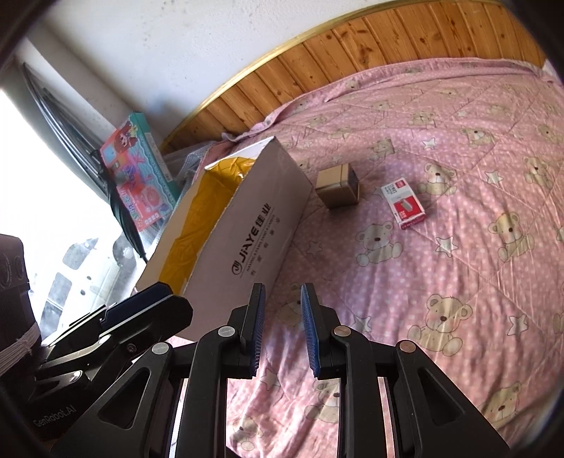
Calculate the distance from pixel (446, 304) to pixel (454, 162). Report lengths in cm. About 21 centimetres.
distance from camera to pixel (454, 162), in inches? About 9 inches.
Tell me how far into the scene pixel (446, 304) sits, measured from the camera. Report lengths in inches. About 6 inches.
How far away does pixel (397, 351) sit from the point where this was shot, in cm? About 6 centimetres.
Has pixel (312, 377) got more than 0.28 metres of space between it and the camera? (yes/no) No.
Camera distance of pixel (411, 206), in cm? About 23 centimetres.
